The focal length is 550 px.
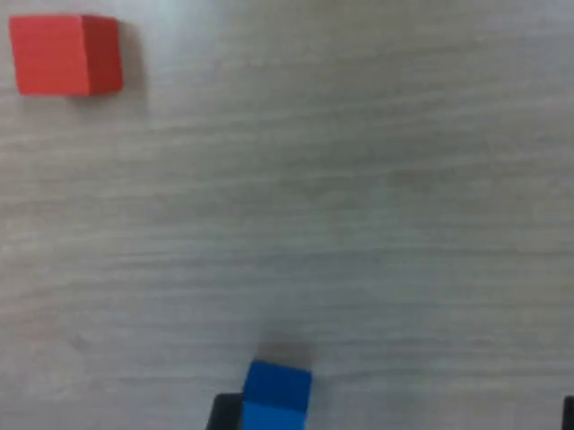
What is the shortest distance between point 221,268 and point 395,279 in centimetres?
6.8

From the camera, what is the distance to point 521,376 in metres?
0.215

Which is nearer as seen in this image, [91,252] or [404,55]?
[404,55]

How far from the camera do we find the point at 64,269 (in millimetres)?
226

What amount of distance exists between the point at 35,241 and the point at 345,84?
13.8cm

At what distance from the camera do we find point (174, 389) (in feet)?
0.779

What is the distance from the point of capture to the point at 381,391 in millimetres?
225

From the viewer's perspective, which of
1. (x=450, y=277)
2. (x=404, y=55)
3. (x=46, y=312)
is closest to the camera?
(x=404, y=55)

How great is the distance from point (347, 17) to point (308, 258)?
88 millimetres

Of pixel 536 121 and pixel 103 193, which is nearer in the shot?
pixel 536 121

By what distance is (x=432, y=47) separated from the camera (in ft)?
0.600

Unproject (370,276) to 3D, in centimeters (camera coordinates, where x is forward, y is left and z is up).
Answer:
(21.0, -3.3, -2.3)

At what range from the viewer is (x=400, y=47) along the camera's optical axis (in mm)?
184

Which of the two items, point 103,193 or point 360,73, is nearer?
point 360,73

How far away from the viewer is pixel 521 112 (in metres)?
0.186

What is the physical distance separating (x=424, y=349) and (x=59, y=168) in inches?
6.24

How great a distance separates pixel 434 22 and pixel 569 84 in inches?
1.91

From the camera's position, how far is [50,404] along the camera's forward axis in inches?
9.77

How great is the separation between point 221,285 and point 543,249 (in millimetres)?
121

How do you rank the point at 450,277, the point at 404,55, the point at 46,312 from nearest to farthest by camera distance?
the point at 404,55
the point at 450,277
the point at 46,312

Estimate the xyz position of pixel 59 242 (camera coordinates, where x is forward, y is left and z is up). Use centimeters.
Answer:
(22.3, 9.1, -1.0)

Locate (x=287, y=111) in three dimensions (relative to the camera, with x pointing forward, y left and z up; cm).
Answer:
(19.5, 0.0, 3.8)

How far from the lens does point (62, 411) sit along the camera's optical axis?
0.816 ft
